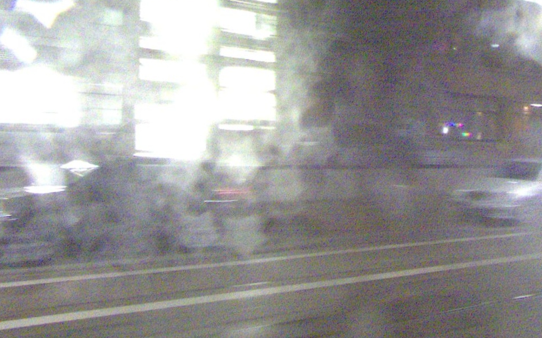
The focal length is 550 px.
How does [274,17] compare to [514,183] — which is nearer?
[274,17]

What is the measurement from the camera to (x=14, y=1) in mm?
18526

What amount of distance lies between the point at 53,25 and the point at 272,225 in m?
13.7

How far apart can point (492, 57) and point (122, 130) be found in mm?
23645

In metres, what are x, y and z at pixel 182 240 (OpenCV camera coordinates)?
(-1.47, 1.14, 9.29)

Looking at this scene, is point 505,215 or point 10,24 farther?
point 10,24

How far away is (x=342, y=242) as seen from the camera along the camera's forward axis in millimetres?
9570

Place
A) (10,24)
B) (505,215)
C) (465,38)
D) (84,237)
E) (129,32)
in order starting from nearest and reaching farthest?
1. (84,237)
2. (505,215)
3. (129,32)
4. (10,24)
5. (465,38)

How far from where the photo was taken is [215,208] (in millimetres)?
8798

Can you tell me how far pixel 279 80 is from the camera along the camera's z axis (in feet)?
68.9

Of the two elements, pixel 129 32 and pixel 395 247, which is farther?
pixel 129 32

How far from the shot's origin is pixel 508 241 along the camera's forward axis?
9.48 m

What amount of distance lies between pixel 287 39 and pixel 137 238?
46.8 ft

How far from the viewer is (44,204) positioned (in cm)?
733

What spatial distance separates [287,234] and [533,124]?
29691 mm

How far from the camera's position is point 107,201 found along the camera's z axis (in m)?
7.90

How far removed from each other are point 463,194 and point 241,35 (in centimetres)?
947

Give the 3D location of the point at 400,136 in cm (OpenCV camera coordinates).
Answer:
(480, -117, 2026)

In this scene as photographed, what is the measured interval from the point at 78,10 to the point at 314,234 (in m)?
10.8

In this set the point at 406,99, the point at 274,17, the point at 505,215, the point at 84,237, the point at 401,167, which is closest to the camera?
the point at 84,237

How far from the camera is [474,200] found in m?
12.5

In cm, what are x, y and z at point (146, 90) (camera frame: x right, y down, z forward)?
(-418, -254, 1855)

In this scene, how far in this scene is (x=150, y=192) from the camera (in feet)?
26.7
